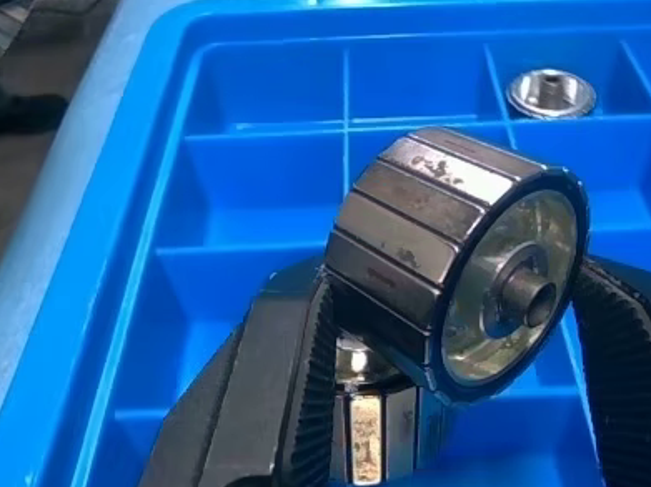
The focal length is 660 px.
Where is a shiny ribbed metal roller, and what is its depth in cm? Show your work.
Pixel: (458, 265)
Opposite edges: (411, 373), (493, 146)
Size in the image = sqrt((493 - 411)^2 + (373 - 146)^2) = 241 px
Actual size: about 3.3 cm
Distance from the camera = focal length * actual size / size in the image = 660 * 3.3 / 241 = 9.0 cm
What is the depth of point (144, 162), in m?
0.18
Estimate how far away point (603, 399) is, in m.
0.09
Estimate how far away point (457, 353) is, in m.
0.09
